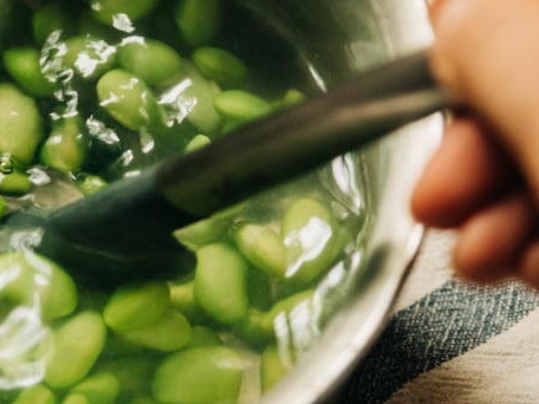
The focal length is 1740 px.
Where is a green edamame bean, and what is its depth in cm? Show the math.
Location: (200, 379)
Edge pixels: (151, 388), (242, 372)
Size in pixels = √((242 − 151)² + (388 − 372)²) = 92 px
Real size ≈ 1.8 cm
Depth = focal length × real size ÷ size in pixels = 1740 × 1.8 ÷ 92 = 34.0 cm
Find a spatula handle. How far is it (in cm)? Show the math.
Location: (303, 135)
Edge pixels: (163, 196), (433, 78)
Size in pixels = √((433 − 163)² + (196 − 78)²) = 295 px
Real size ≈ 4.7 cm
Depth = focal length × real size ÷ size in pixels = 1740 × 4.7 ÷ 295 = 27.7 cm
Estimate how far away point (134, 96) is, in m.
0.39
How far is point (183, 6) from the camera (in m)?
0.40
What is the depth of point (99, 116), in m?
0.40
